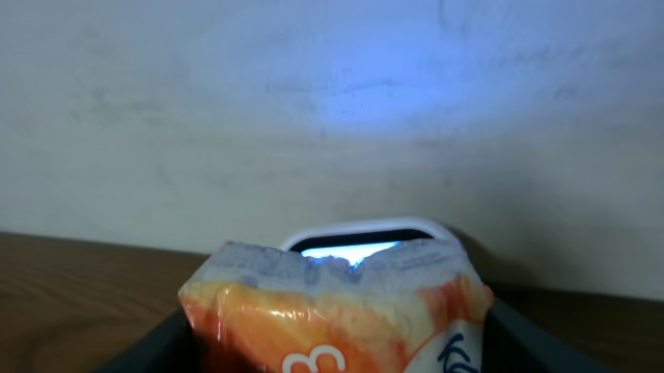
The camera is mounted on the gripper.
the packet @ (294, 314) z distance from camera: 0.06 meters
